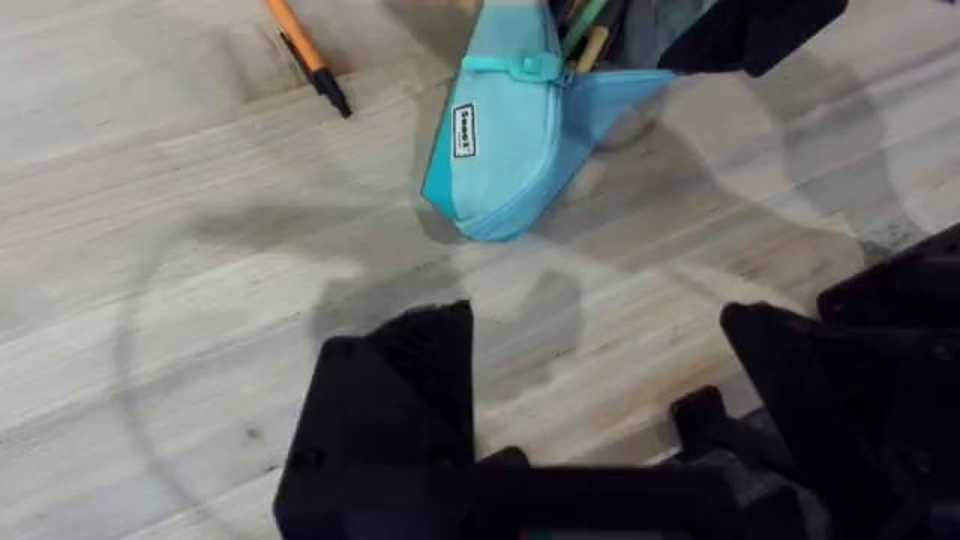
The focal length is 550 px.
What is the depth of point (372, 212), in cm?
37.3
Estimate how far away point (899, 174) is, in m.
0.50
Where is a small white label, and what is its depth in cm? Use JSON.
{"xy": [465, 125], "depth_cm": 35.0}
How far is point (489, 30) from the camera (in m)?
0.35
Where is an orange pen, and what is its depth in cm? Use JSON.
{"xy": [297, 42], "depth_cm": 34.7}
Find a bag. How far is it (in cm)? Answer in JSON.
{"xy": [531, 113], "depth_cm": 31.8}
